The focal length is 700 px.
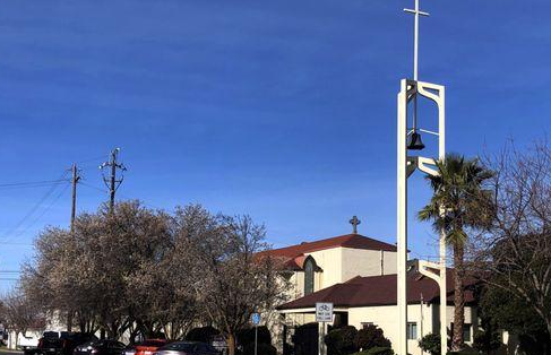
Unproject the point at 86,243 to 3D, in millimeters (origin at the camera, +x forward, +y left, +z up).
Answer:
(46433, 12367, -4337)

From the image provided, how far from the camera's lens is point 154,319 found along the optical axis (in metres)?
45.2

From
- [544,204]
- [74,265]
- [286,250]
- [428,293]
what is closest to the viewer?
[544,204]

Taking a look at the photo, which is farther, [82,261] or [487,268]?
[82,261]

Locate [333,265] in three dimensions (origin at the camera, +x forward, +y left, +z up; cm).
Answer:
(5250, -431, -655)

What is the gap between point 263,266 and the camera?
128ft

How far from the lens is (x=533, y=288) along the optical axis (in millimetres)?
25360

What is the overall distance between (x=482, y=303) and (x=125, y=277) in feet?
74.6

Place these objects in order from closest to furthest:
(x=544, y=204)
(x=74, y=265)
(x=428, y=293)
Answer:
(x=544, y=204) → (x=428, y=293) → (x=74, y=265)

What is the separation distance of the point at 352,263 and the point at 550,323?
91.6ft

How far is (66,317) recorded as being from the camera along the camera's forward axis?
171 feet

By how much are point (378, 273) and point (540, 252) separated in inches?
1174

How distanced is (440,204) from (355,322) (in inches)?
576

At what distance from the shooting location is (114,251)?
151 ft

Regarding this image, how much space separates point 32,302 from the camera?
170 feet

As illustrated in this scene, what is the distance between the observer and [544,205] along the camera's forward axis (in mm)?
24020

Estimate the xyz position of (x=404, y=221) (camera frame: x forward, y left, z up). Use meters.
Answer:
(30.48, -5.60, -1.89)

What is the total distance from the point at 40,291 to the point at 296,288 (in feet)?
61.1

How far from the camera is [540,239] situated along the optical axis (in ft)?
79.2

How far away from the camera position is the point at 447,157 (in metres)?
30.4

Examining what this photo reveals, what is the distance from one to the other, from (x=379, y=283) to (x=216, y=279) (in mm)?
11838

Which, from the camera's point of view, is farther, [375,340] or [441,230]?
[375,340]

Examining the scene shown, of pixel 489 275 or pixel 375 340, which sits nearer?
pixel 489 275
